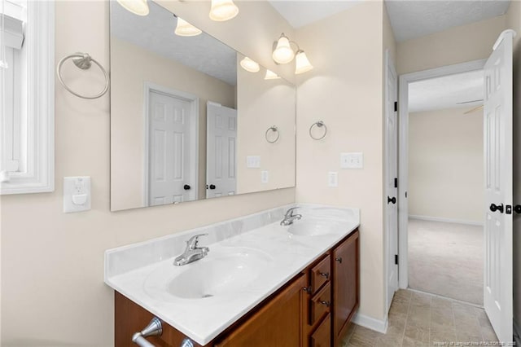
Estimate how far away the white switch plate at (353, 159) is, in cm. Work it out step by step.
Endpoints: (340, 160), (363, 160)
Real span ≈ 17.8 cm
Span in pixels = 363 - 340 = 23 px
Focal length ≈ 250 px
Distance from the camera = focal length · real span / span in pixels = 250 · 17.8 / 23 = 193.5 cm
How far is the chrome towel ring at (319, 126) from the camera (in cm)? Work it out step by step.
Endpoints: (318, 120), (318, 140)
Real span ≈ 16.5 cm
Span in pixels = 140 - 120 = 20 px
Distance from the camera = focal length · real span / span in pixels = 250 · 16.5 / 20 = 206.2 cm
